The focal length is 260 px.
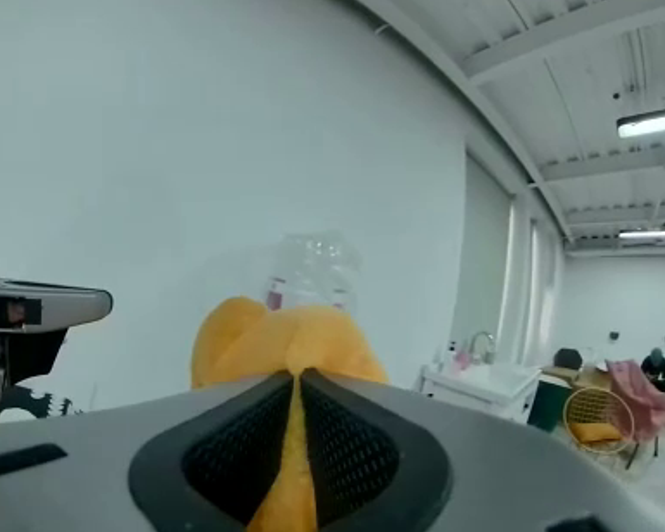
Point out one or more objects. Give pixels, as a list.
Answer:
- pillow [263, 329]

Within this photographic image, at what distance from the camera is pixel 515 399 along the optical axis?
129.8 cm

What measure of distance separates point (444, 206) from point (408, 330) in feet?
2.61

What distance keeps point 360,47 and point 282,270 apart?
1.30 meters

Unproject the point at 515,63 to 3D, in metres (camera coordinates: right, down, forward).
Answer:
(1.194, -1.219, 1.206)

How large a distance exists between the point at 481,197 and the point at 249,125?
85.54 inches

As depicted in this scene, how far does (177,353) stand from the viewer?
75.4 cm

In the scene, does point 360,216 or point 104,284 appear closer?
point 104,284

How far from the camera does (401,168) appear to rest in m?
1.33

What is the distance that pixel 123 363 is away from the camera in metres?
0.65

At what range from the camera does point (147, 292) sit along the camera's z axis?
0.70m

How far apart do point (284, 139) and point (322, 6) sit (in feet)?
2.93

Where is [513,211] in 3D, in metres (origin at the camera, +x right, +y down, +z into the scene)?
(2.149, -0.597, 2.774)

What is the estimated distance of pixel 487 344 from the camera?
1.77 metres

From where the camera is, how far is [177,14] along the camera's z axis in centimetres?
63.3

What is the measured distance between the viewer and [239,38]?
2.594ft

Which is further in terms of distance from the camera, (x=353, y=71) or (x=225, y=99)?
(x=353, y=71)

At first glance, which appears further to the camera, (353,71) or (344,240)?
(353,71)
